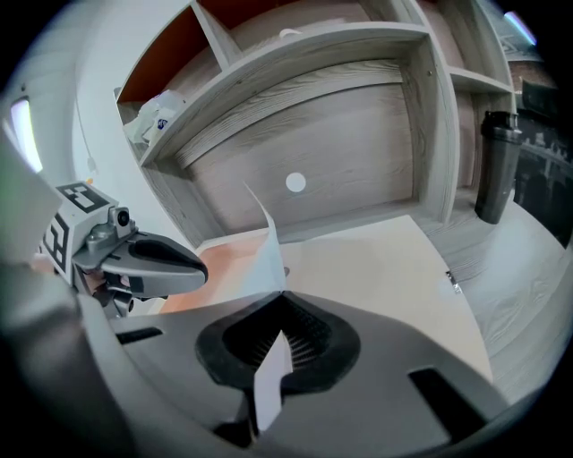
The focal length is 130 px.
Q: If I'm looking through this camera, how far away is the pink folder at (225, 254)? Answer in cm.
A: About 34.4 cm from the camera.
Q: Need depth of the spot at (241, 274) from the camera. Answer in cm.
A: The camera is 29.6 cm from the spot at (241, 274).
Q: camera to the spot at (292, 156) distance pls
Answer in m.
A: That's 0.295 m.
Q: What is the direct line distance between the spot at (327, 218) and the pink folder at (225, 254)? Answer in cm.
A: ~29.1 cm
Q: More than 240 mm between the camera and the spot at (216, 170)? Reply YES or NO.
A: YES
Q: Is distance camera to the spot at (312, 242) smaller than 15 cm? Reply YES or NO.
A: NO
